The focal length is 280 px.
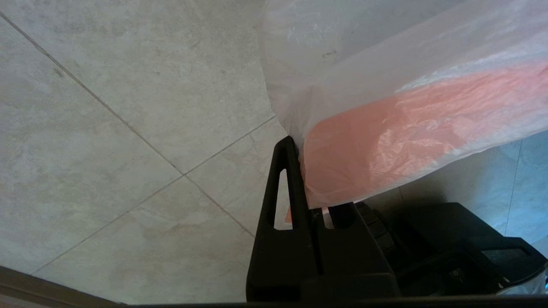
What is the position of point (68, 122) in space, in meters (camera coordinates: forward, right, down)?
(0.326, -0.241, -0.040)

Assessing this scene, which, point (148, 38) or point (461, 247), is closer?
point (148, 38)

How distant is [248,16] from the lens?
319 millimetres

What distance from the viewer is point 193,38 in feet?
1.033

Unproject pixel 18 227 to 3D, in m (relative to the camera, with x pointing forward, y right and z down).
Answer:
(0.385, -0.355, 0.100)

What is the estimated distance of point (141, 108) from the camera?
1.123 ft

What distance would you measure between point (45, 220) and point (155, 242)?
0.523 ft

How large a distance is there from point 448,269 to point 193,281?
458 mm

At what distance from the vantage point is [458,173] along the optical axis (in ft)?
2.067

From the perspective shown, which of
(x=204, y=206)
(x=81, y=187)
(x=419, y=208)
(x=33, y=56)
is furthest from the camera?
(x=419, y=208)

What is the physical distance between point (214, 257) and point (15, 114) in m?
0.381

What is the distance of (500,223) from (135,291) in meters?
1.007

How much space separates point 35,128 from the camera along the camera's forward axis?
318 mm

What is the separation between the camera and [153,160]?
0.388 meters

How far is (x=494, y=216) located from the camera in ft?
2.605

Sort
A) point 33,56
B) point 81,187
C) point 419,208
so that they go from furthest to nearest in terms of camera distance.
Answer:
point 419,208 → point 81,187 → point 33,56

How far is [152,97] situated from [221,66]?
0.302 ft

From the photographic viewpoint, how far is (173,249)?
1.644 feet

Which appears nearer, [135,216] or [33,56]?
[33,56]

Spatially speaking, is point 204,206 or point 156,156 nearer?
point 156,156

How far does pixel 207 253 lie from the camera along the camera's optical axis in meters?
0.533

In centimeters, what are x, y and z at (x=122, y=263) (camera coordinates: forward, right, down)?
(48.6, -26.5, 18.8)

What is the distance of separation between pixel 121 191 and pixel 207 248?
0.654 feet
